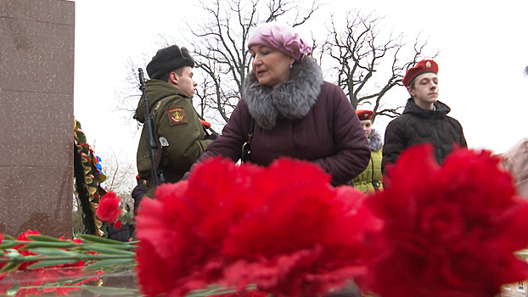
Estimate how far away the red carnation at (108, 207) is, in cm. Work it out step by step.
Edges: (110, 191), (110, 223)
Physical size ≈ 10.5 cm
Apparent size = 223 − 191 = 32 px
Focal length ≈ 480 px
Distance = focal length × physical size ÷ apparent size = 480 × 10.5 ÷ 32 = 157.5 cm
